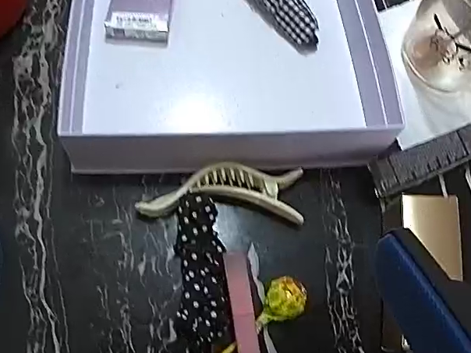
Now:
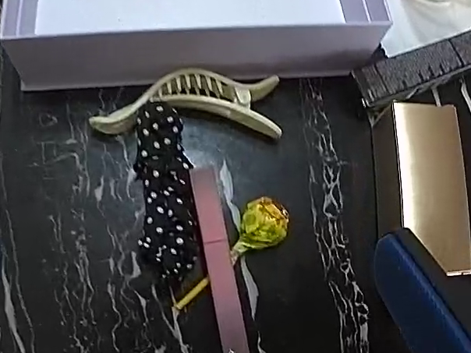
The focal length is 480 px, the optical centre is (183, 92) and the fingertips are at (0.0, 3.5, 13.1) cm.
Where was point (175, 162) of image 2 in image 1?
[211, 246]
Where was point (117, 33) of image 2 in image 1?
[161, 133]
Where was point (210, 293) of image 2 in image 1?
out of view
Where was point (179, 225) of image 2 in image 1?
[213, 301]
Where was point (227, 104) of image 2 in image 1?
[257, 195]
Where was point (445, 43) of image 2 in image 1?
[453, 134]
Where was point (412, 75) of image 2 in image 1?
[421, 166]
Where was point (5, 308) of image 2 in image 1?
out of view
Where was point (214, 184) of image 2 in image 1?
[243, 266]
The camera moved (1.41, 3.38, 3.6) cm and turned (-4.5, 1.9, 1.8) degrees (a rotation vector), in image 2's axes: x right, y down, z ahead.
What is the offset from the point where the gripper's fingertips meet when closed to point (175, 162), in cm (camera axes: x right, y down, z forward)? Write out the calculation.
Same point in image 1: (211, 246)
Lens distortion: too large to triangulate
Depth by eye ~ 25.3 cm
Right of the camera = (x - centre x) * depth / focal length = (175 - 183) * 25.3 / 480 = -0.4 cm
Down from the camera = (y - centre y) * depth / focal length = (162 - 92) * 25.3 / 480 = 3.7 cm
Offset = (right, down, depth) - fingertips = (-0.4, 3.7, 25.3) - (0.0, 3.5, 13.1) = (-0.4, 0.2, 12.2) cm
Between the fingers? no
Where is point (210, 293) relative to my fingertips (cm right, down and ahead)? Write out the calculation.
Same point in image 1: out of view, so can't triangulate
Depth by eye ~ 24.2 cm
Right of the camera ~ 1.5 cm
Down from the camera ~ 10.8 cm
Offset = (right, down, depth) - fingertips = (1.5, 10.8, 24.2) - (0.0, 3.5, 13.1) = (1.5, 7.3, 11.1) cm
Between the fingers? no
